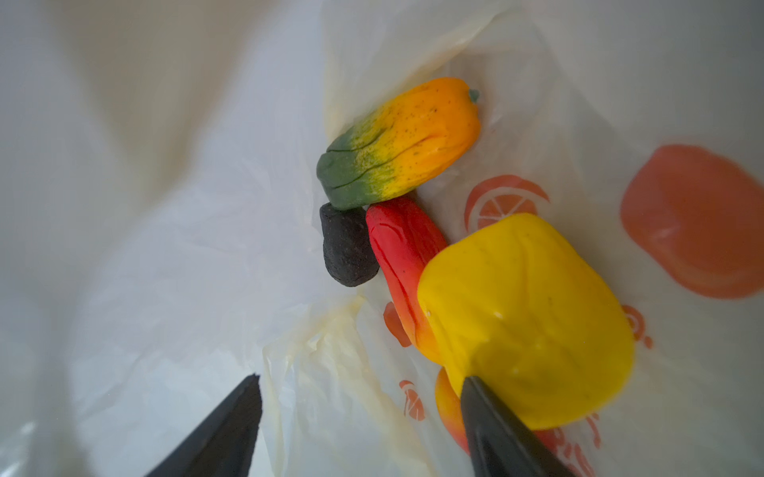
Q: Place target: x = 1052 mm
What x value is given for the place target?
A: 1052 mm
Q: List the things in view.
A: Orange-green gourd-like item, dark lump, red pepper-like item, yellow blocky item, printed pale sheet, dark gripper tips
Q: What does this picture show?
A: Several colourful toy-like fruits or vegetables lie on a crinkled pale sheet printed with red and orange shapes, with dark gripper tips at the bottom edge.
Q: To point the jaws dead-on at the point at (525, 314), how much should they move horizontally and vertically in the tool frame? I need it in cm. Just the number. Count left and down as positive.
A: (-5.6, -2.6)
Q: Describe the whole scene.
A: A wrinkled, pale, slightly see-through sheet with red and orange printed shapes fills the view. On it are an orange and green gourd-like item, a small dark lump, a long red item, and a big yellow blocky one, with some orange and red showing beneath the yellow one. Two dark gripper tips reach in from the bottom.
